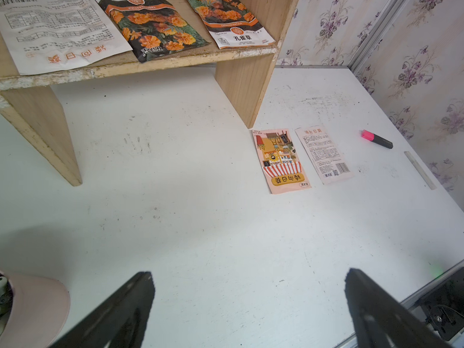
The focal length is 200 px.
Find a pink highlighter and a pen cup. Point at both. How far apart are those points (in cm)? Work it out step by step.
Pink highlighter: pixel (376, 140), depth: about 63.8 cm
Pen cup: pixel (28, 306), depth: about 20.8 cm
Gap in the image plane: about 66.5 cm
Depth gap = 63.8 - 20.8 = 43.0 cm
Straight-line distance = sqrt(gap in the image plane^2 + depth gap^2) = sqrt(66.5^2 + 43.0^2) = 79.2 cm
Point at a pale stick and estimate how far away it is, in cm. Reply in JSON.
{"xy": [421, 170], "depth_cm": 63.1}
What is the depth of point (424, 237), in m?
0.508
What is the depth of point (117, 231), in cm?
34.7
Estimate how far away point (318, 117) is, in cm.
63.9
